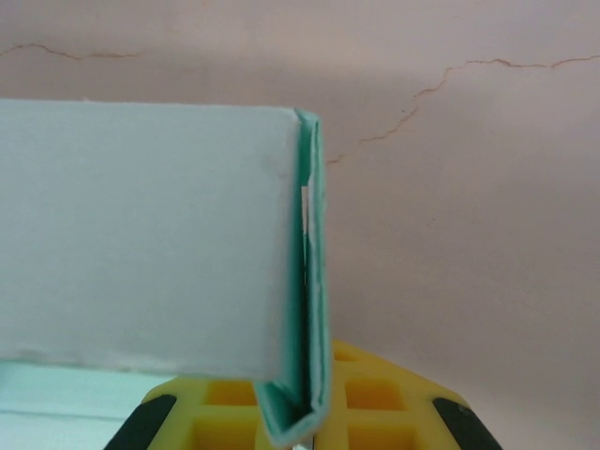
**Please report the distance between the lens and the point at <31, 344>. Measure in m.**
~0.052 metres

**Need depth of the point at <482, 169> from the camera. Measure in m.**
~0.168 metres

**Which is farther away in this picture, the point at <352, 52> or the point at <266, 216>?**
The point at <352, 52>

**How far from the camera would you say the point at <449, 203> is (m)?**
~0.165 metres

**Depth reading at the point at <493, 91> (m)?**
~0.176 metres

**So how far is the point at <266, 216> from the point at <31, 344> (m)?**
~0.039 metres

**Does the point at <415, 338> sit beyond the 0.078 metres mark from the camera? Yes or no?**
Yes

